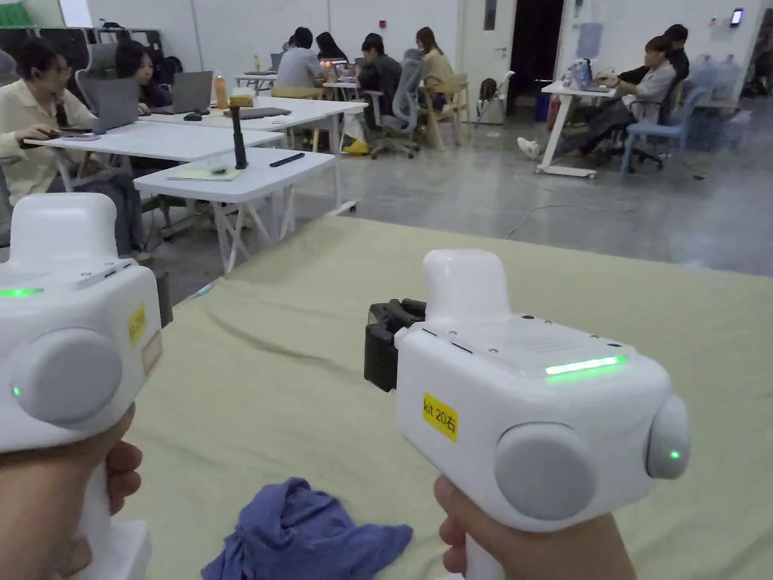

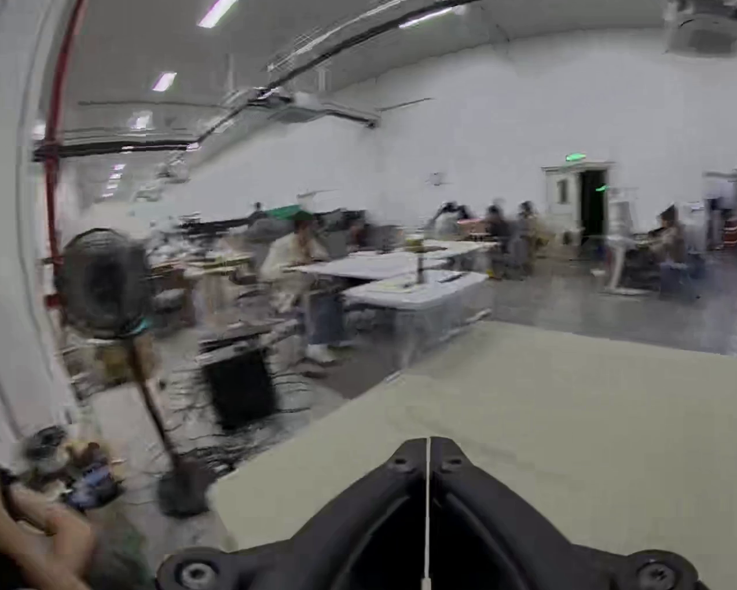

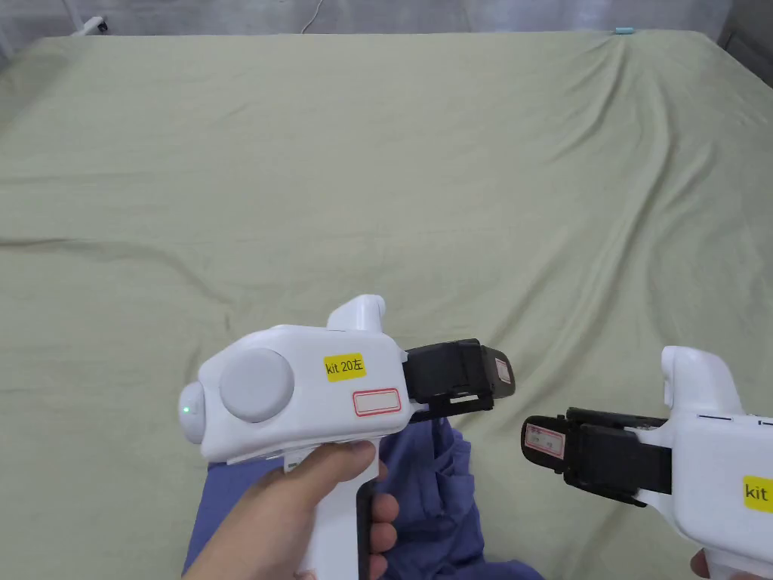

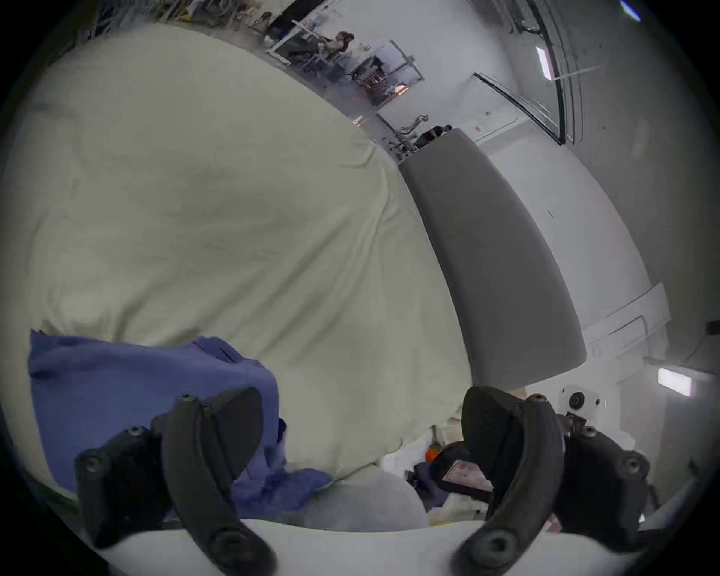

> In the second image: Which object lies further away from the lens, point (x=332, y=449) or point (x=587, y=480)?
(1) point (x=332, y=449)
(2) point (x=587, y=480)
(1)
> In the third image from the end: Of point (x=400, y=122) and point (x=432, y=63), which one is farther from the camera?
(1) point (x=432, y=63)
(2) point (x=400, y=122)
(2)
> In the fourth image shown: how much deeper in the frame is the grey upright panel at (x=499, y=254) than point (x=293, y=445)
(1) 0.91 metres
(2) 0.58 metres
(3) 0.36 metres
(2)
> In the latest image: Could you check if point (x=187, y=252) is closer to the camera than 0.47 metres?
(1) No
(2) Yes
(2)
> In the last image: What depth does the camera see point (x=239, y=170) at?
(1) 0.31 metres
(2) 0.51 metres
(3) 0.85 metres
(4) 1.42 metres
(1)
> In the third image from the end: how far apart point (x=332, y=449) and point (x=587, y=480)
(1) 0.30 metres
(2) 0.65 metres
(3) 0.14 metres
(2)
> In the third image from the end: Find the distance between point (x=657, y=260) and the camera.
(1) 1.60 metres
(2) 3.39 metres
(2)
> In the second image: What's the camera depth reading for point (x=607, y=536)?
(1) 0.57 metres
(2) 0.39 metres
(2)
